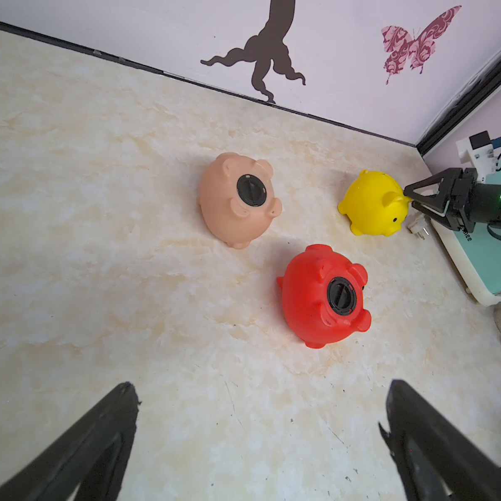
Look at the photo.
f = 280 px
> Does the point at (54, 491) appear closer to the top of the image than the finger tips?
No.
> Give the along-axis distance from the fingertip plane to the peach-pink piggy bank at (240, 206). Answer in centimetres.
Roughly 26.4 centimetres.
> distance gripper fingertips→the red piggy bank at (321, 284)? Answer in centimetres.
Around 24.4 centimetres, I'd say.
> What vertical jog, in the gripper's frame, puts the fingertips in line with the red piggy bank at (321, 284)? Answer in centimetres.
For the arm to point straight at the red piggy bank at (321, 284), its up/down shift in the tool frame is 10.3 centimetres down.
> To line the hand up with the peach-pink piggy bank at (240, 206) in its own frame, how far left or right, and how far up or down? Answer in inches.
Aligning the claw with the peach-pink piggy bank at (240, 206) in the gripper's frame takes 0.9 inches left and 1.3 inches down.
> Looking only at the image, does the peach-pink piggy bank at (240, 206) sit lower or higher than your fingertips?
In the image, the peach-pink piggy bank at (240, 206) appears higher than the fingertips.
